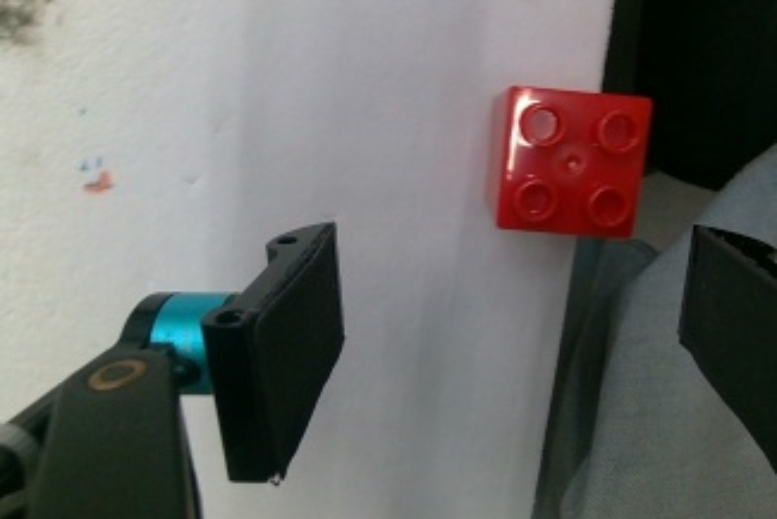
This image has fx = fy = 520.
> Teleop here, how wide is the red four-stud brick located at [570, 161] so I can set the jaws? Roughly is fine.
Maybe 3 cm.
> What depth would a depth sensor at the camera report for the red four-stud brick located at [570, 161]? Roughly is fine.
About 11 cm from the camera.
